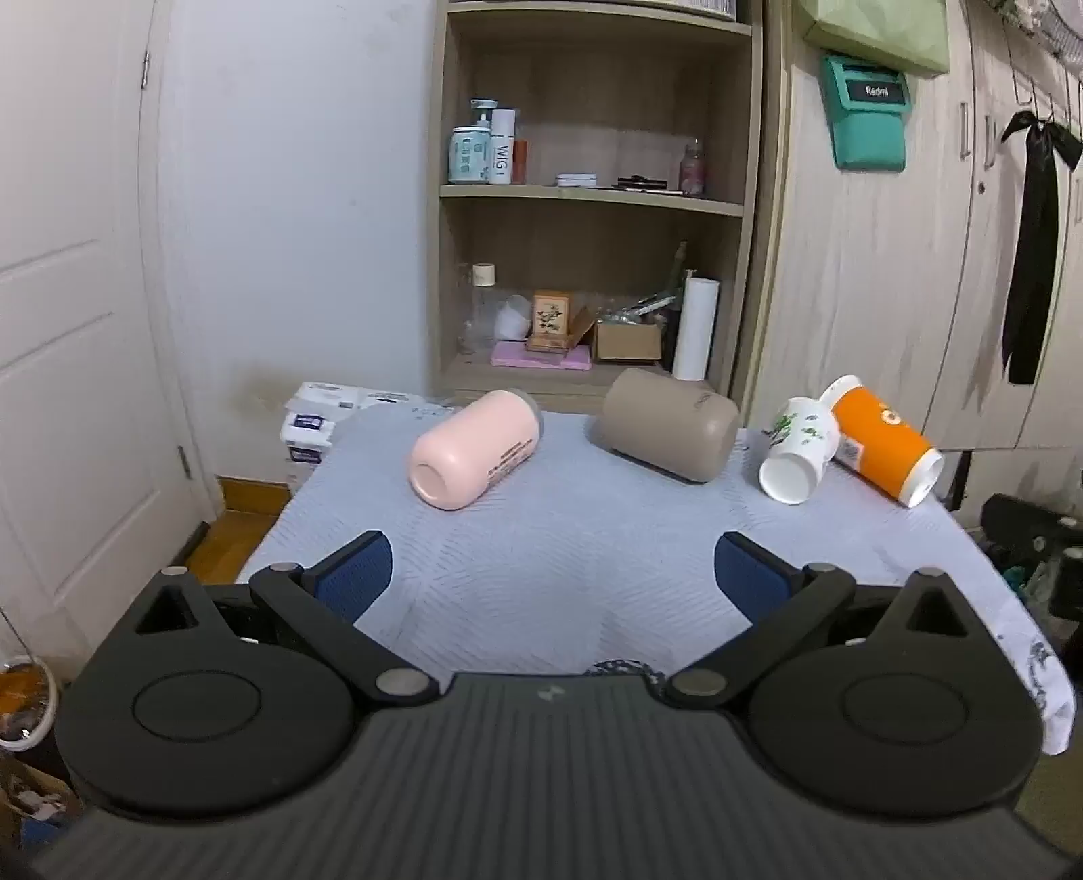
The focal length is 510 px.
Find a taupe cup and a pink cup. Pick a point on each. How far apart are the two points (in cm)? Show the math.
Taupe cup: pixel (667, 422), depth ≈ 40.1 cm
Pink cup: pixel (473, 449), depth ≈ 35.2 cm
Offset across the image ≈ 15.0 cm
Depth offset = 40.1 - 35.2 = 4.9 cm
Distance = √(offset across the image² + depth offset²) = √(15.0² + 4.9²) = 15.8 cm
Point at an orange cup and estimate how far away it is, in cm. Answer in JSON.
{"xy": [884, 444], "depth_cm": 39.5}
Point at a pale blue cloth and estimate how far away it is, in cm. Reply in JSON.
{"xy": [576, 541], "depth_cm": 34.1}
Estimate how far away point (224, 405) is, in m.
1.259
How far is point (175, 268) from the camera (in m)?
1.069
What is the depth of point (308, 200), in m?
1.021
